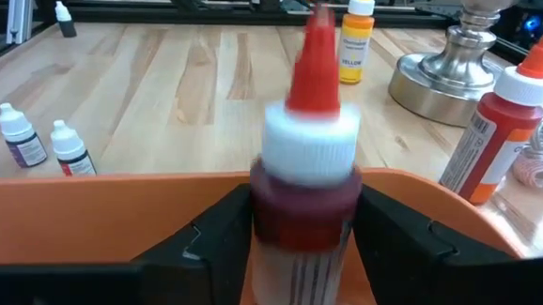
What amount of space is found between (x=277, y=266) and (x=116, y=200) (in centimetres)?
6.3

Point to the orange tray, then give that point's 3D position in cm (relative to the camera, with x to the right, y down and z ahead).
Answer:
(101,220), at (-6.3, 2.5, 11.5)

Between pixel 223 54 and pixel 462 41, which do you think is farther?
pixel 223 54

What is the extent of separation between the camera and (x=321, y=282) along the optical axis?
3.79 inches

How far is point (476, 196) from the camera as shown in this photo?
215mm

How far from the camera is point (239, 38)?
0.50m

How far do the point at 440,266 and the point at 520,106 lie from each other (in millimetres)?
167

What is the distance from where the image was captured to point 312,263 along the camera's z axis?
0.09 metres

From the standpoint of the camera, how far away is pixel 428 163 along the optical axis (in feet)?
0.84

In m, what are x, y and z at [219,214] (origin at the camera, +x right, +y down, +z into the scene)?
(-0.014, 0.016, 0.080)

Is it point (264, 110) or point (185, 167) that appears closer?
point (185, 167)

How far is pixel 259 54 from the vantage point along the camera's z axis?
44.0 centimetres

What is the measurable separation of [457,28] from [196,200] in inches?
12.65

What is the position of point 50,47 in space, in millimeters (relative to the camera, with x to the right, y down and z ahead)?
(-309, -147, 427)

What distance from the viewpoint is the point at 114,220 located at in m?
0.12

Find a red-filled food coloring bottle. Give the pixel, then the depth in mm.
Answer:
[306,183], 84 mm

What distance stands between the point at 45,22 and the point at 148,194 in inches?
21.91

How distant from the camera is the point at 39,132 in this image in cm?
26.8

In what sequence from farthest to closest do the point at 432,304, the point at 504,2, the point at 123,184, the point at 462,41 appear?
the point at 462,41 → the point at 504,2 → the point at 123,184 → the point at 432,304
